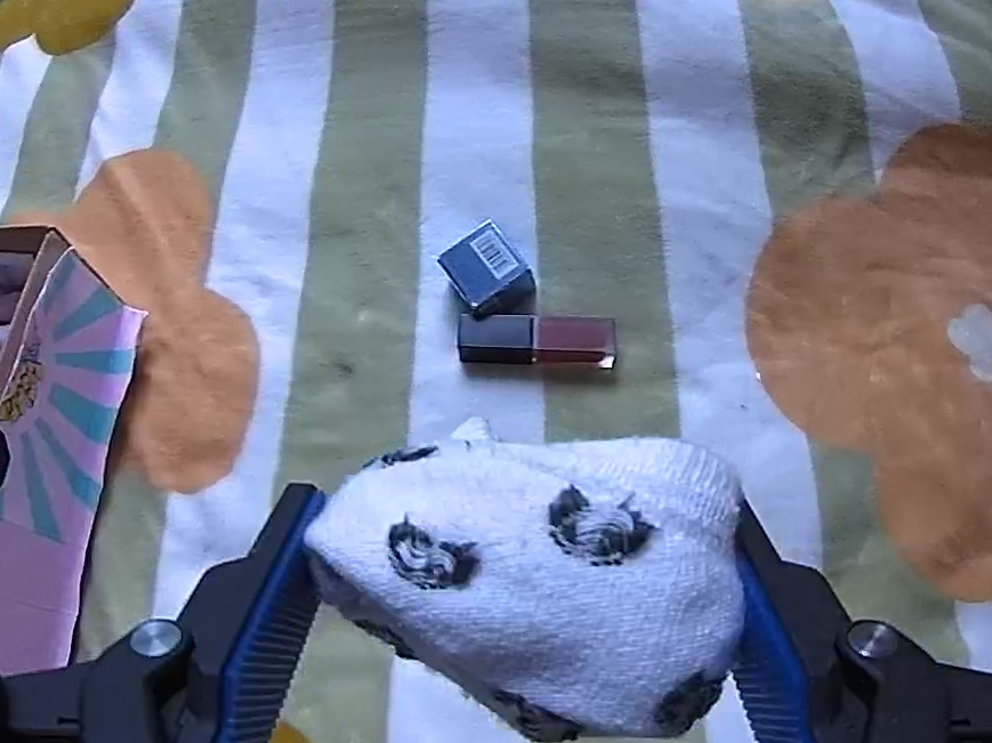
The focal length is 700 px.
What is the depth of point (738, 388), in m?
0.358
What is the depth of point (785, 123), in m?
0.395
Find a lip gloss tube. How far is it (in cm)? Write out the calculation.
Pixel: (484, 339)
Opposite edges: (458, 337), (616, 344)
Apparent size = √((616 − 458)² + (344 − 337)²) = 158 px
Actual size ≈ 8.2 cm
Distance from the camera = focal length × actual size / apparent size = 700 × 8.2 / 158 = 36.3 cm
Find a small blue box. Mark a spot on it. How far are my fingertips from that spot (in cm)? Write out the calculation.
Where the fingertips would meet: at (513, 515), depth ≈ 12.9 cm
Small blue box: at (484, 267), depth ≈ 37.1 cm
Ahead = object depth − fingertip depth = 37.1 − 12.9 = 24.2 cm
Right of the fingertips ≈ -1.3 cm
Down from the fingertips ≈ -6.5 cm
Distance = √(ahead² + right² + down²) = √(24.2² + (-1.3)² + (-6.5)²) = 25.1 cm
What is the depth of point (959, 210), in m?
0.364
